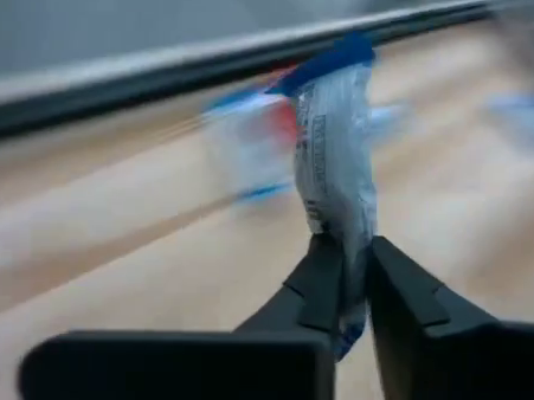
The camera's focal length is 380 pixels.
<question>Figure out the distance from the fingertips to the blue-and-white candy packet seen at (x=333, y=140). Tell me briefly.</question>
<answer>I'd put it at 34 millimeters.</answer>
